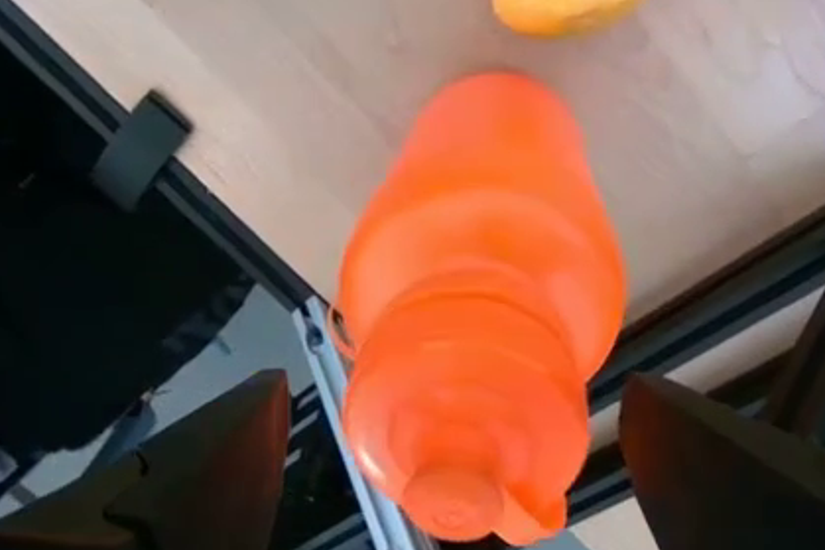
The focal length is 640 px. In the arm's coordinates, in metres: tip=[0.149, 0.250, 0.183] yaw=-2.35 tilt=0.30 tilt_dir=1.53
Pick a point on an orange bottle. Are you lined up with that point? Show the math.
Orange bottle: at (475, 324)
Where the gripper would land: (451, 393)
Gap right in the image ≈ 0.002 m
Gap up in the image ≈ 0.008 m
Image right, in the arm's axes = (cos(yaw), sin(yaw)) = (cos(-2.35), sin(-2.35)) = (-0.703, -0.711)
Image up, in the arm's axes = (-sin(yaw), cos(yaw)) = (0.711, -0.703)
Move = gap right · image right + gap up · image up = 0.002 · (-0.703, -0.711) + 0.008 · (0.711, -0.703) = (0.004, -0.007) m
New position = tip + move = (0.149, 0.250) + (0.004, -0.007) = (0.153, 0.243) m
Length of the move = √(0.004² + (-0.007)²) = 0.008 m
Lined up (within 0.02 m)? 0.008 < 0.02, so yes
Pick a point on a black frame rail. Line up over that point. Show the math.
Black frame rail: at (231, 231)
Where the gripper would land: (451, 393)
Gap right in the image ≈ -0.128 m
Gap up in the image ≈ -0.068 m, ignoring height (the point only appears above the landing spot because of the viewpoint)
Image right, in the arm's axes = (cos(yaw), sin(yaw)) = (cos(-2.35), sin(-2.35)) = (-0.703, -0.711)
Image up, in the arm's axes = (-sin(yaw), cos(yaw)) = (0.711, -0.703)
Move = gap right · image right + gap up · image up = -0.128 · (-0.703, -0.711) + (-0.068) · (0.711, -0.703) = (0.042, 0.139) m
New position = tip + move = (0.149, 0.250) + (0.042, 0.139) = (0.191, 0.389) m
Length of the move = √(0.042² + 0.139²) = 0.145 m
Already lined up (within 0.02 m)? 0.145 ≥ 0.02, so no
